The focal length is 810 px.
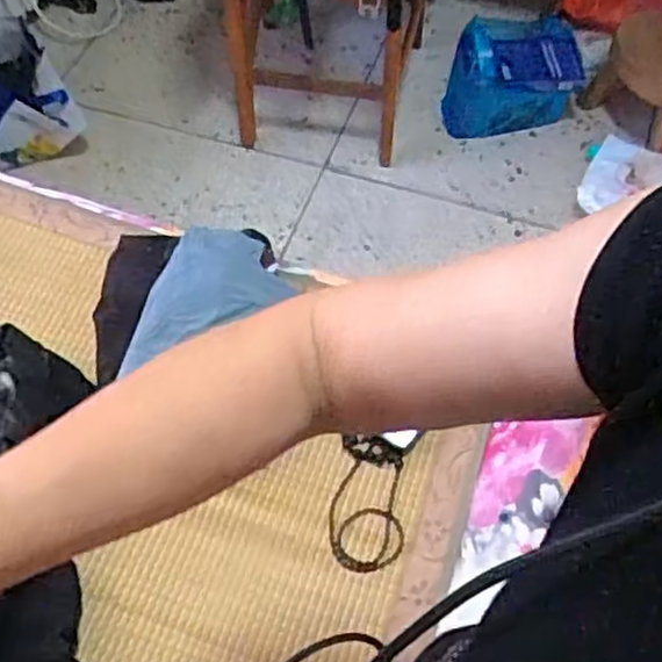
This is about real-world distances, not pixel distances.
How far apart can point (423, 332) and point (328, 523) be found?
0.629 metres

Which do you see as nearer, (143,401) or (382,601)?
(143,401)

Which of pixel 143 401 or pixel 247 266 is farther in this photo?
pixel 247 266

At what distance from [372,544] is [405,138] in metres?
1.191

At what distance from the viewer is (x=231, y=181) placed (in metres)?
1.847

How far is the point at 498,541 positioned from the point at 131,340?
1.570ft

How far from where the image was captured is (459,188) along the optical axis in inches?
71.87

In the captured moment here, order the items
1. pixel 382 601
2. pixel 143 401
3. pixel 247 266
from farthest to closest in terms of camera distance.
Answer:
pixel 247 266 → pixel 382 601 → pixel 143 401

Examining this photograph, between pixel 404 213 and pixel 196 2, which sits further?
pixel 196 2

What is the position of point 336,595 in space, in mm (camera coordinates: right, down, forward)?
(7, 283, 892)

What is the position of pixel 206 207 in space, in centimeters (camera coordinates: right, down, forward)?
(-27.8, -27.7, 181.8)

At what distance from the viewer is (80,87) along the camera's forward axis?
1.915 m

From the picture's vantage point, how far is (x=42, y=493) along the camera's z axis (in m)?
0.325

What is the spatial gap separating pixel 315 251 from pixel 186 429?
1373 millimetres

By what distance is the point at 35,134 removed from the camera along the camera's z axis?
1.784 m

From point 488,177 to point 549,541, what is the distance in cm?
156.4

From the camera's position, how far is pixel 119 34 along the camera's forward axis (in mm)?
2034

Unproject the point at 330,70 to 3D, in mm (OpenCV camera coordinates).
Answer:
(-2, -656, 2005)

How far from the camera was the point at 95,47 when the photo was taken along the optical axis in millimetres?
1981

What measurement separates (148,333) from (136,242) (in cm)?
11.5

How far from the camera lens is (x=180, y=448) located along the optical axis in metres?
0.355

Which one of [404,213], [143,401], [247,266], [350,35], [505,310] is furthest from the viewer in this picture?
[350,35]

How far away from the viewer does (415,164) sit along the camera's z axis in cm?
184.6
